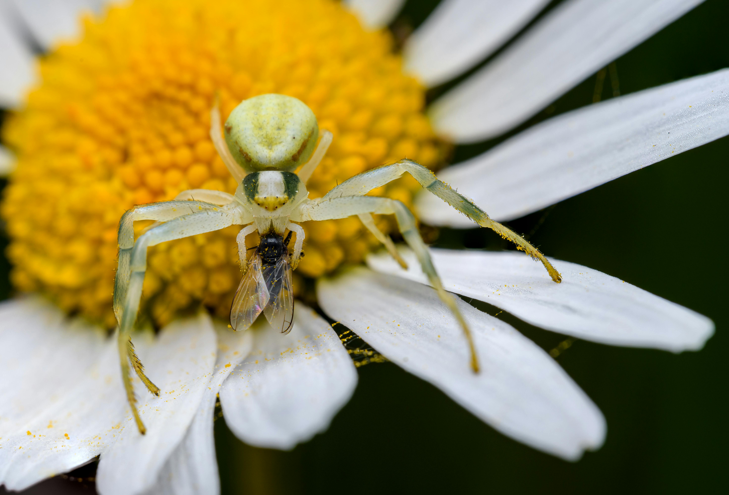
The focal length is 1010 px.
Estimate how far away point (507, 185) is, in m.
0.045
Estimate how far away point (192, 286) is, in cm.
4.2
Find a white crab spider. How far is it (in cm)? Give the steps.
Location: (274, 214)
Edge pixels: (121, 251), (445, 185)
Apparent span = √((445 - 121)² + (251 - 185)²) = 331 px
Physical span ≈ 1.3 cm
Distance = focal length × physical span / apparent span = 1010 × 1.3 / 331 = 4.0 cm
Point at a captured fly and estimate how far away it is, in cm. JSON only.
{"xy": [266, 286], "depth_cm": 3.8}
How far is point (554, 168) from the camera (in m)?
0.043
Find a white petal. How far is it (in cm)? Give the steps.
Location: (566, 299)
Edge pixels: (367, 258), (711, 334)
Apparent span = √((711 - 367)² + (334 - 258)²) = 352 px
Physical span ≈ 1.2 cm
Distance = focal length × physical span / apparent span = 1010 × 1.2 / 352 = 3.4 cm
